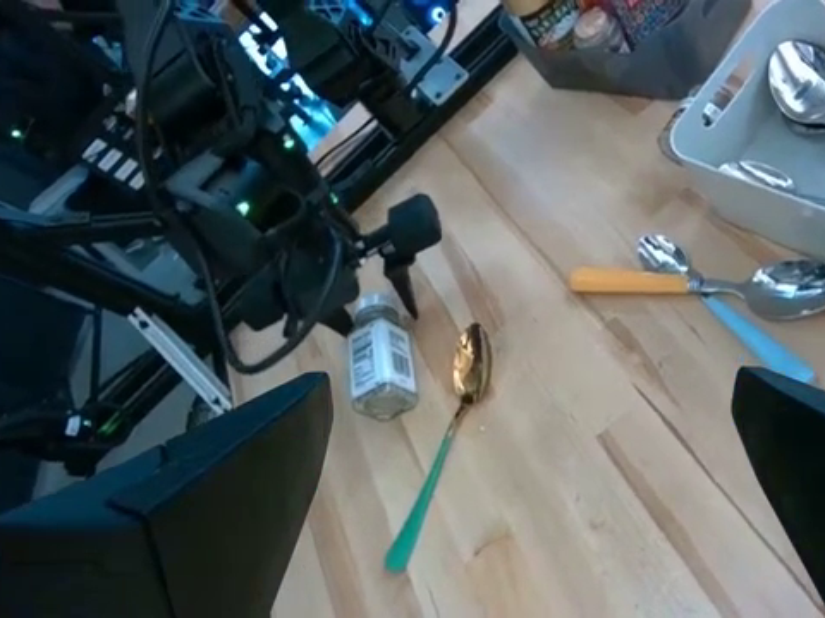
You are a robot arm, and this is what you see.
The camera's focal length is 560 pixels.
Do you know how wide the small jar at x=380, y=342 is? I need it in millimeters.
54
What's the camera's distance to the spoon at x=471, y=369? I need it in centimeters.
44.6
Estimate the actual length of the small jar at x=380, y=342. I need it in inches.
4.5
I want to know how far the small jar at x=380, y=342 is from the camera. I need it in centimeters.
48.9
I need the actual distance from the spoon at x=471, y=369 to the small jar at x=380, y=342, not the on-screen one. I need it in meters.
0.094
